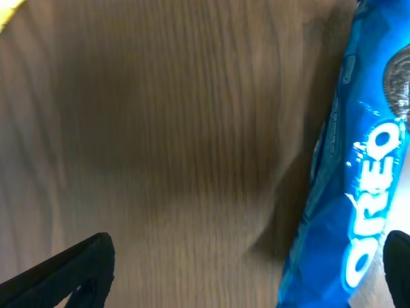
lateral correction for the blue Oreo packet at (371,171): right
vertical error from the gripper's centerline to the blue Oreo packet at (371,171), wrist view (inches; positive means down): -0.3
